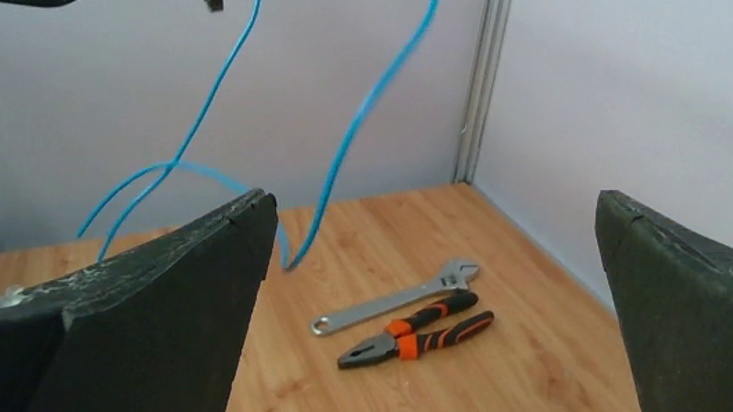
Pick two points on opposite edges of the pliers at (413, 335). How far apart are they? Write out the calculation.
True size ≈ 4.4 cm
Opposite edges: (406, 319), (421, 353)
Apparent size = √((421 − 406)² + (353 − 319)²) = 37 px
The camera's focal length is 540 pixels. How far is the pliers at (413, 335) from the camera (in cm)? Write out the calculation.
Distance = focal length × true size ÷ apparent size = 540 × 4.4 ÷ 37 = 64.2 cm
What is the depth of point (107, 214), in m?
0.738
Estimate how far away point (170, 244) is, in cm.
10.1
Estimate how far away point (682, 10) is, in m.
0.636
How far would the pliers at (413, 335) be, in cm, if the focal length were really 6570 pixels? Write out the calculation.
Distance = focal length × true size ÷ apparent size = 6570 × 4.4 ÷ 37 = 781.3 cm
